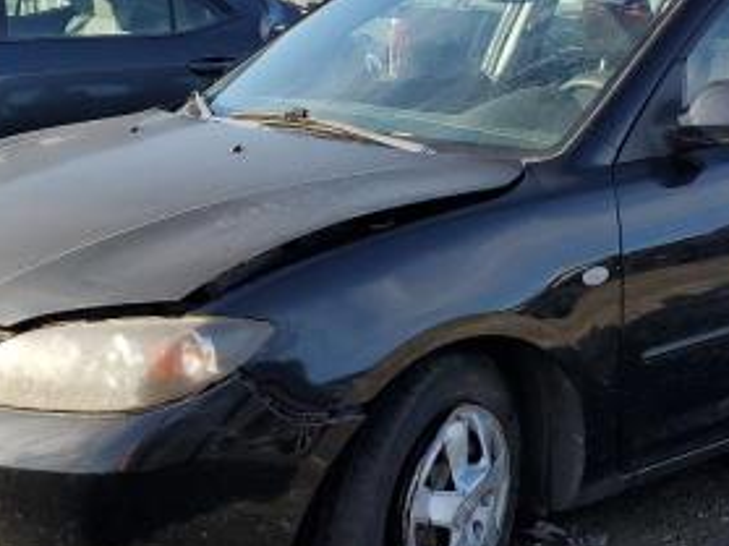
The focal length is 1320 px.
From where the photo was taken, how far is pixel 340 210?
2818 millimetres

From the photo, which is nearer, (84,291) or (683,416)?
(84,291)

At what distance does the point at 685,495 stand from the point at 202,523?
1.81 m

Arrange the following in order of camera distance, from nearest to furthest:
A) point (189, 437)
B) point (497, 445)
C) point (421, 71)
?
point (189, 437), point (497, 445), point (421, 71)

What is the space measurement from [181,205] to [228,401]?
602 mm

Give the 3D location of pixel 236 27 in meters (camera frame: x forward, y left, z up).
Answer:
(5.97, 0.57, 1.09)

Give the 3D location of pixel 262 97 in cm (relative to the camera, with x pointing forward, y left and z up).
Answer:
(387, 29, 51)

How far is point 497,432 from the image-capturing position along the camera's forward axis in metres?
2.99

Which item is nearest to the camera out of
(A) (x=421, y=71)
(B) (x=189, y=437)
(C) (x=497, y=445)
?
(B) (x=189, y=437)

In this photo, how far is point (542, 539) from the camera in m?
3.49

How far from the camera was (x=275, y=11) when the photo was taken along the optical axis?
6.20 metres

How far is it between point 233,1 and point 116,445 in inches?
153

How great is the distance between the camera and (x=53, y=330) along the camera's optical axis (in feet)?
8.44

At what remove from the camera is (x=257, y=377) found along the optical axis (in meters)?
2.53

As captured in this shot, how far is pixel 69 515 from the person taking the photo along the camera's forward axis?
2.47 metres

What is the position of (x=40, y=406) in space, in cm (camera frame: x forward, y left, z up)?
(253, 61, -25)

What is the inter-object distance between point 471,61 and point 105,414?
1.61 metres

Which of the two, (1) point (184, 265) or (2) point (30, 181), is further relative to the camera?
(2) point (30, 181)

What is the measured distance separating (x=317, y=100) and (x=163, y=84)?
6.89 feet

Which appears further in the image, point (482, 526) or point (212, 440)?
point (482, 526)

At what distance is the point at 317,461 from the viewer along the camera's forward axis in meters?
2.60

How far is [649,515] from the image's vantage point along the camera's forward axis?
3.67 metres

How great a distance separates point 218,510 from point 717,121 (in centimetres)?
155
